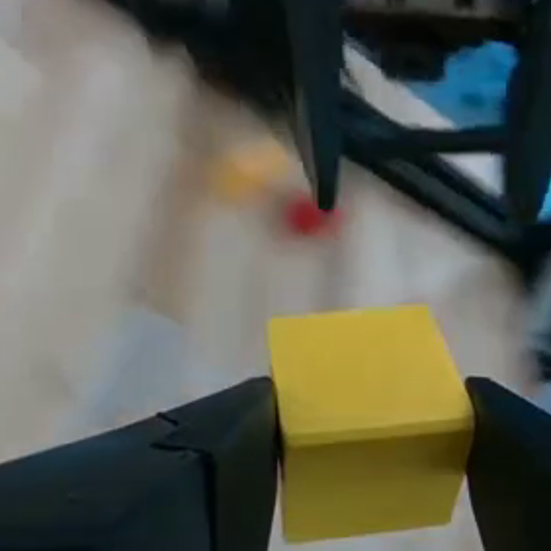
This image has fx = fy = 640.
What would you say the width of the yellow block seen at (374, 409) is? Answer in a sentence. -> The span of the yellow block seen at (374, 409) from edge to edge is 2.9 centimetres.
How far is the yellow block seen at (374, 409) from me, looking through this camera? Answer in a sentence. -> In camera coordinates, the yellow block seen at (374, 409) has a depth of 9.5 centimetres.
